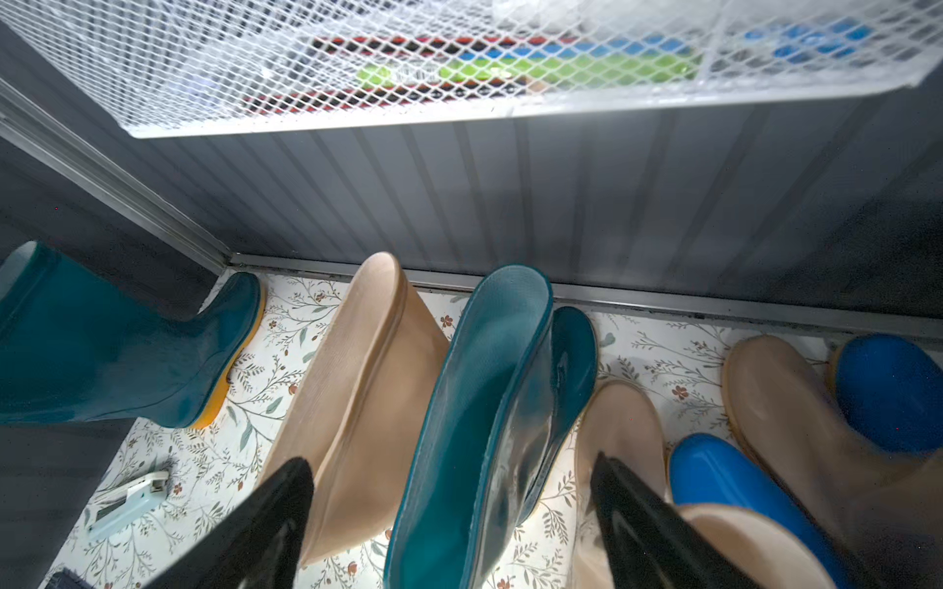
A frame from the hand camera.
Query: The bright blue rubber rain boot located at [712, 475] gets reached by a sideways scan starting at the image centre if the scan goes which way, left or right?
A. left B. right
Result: B
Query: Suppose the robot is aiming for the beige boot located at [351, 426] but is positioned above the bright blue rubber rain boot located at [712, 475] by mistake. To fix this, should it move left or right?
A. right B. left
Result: B
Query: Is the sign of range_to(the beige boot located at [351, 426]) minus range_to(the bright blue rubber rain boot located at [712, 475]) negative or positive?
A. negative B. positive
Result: A
